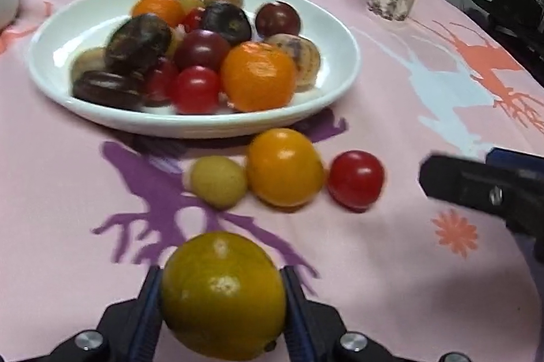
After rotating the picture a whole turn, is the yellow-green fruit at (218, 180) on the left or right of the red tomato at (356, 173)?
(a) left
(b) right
a
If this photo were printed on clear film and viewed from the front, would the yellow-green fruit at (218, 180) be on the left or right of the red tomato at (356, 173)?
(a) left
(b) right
a
